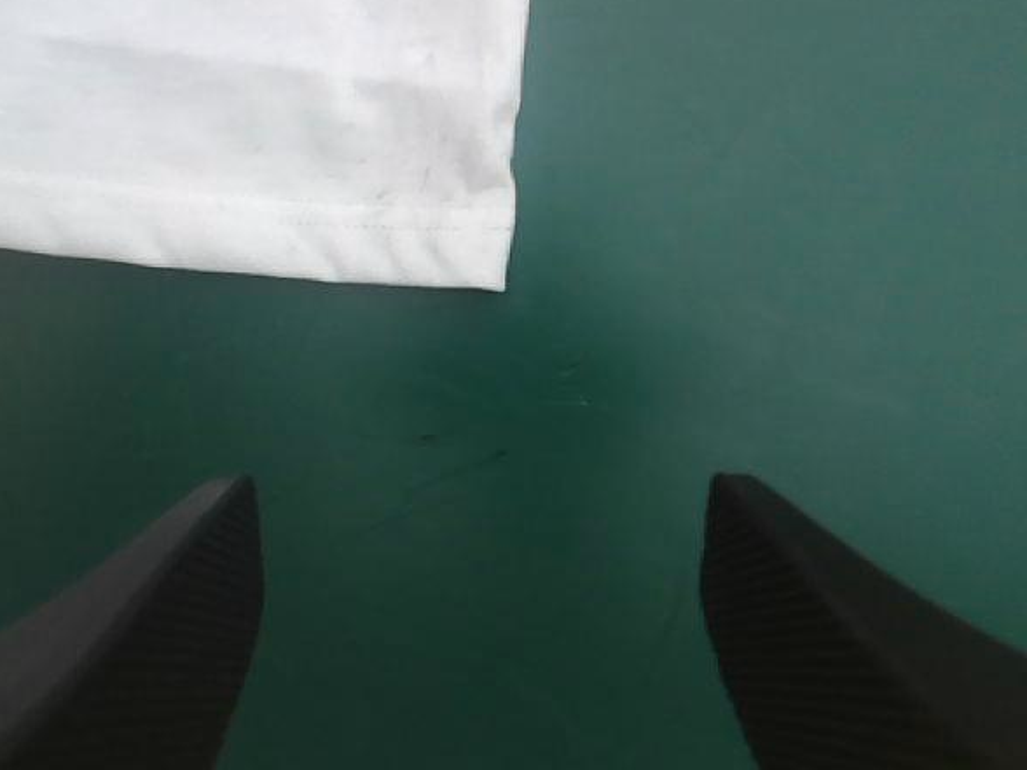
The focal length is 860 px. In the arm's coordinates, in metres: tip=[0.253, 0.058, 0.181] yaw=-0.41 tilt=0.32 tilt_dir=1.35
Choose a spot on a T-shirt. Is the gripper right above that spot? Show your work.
T-shirt: pixel (233, 102)
Going straight down, the gripper lands at: (493, 413)
Gap right in the picture ≈ -0.067 m
Gap up in the picture ≈ 0.078 m
Picture right, in the arm's axes = (cos(yaw), sin(yaw)) = (cos(-0.41), sin(-0.41)) = (0.917, -0.399)
Picture up, in the arm's axes = (-sin(yaw), cos(yaw)) = (0.399, 0.917)
Move = gap right * picture right + gap up * picture up = -0.067 * (0.917, -0.399) + 0.078 * (0.399, 0.917) = (-0.030, 0.098) m
Goal = tip + move = (0.253, 0.058) + (-0.030, 0.098) = (0.223, 0.156) m
Length of the move = sqrt((-0.030)^2 + 0.098^2) = 0.102 m
Lined up (within 0.02 m)? 0.102 >= 0.02, so no
